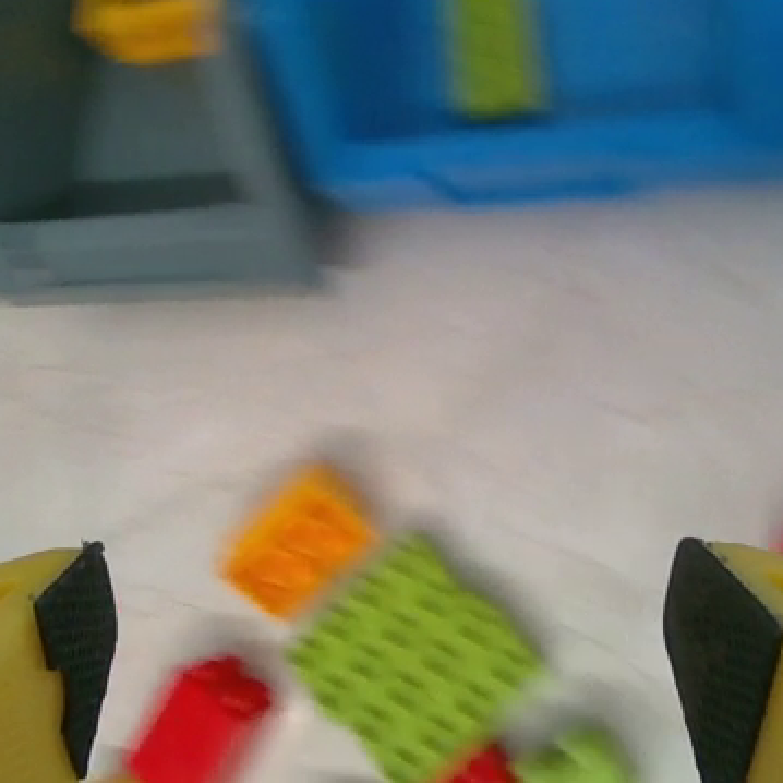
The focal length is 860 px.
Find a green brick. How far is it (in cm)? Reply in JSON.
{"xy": [494, 40], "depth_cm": 34.2}
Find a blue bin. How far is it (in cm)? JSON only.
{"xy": [624, 155], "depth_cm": 26.9}
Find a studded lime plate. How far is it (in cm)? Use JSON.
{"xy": [413, 655], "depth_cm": 28.4}
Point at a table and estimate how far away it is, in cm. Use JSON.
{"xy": [603, 374], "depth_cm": 30.8}
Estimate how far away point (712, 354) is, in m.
0.297
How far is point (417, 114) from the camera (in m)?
0.357
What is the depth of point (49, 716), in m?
0.077
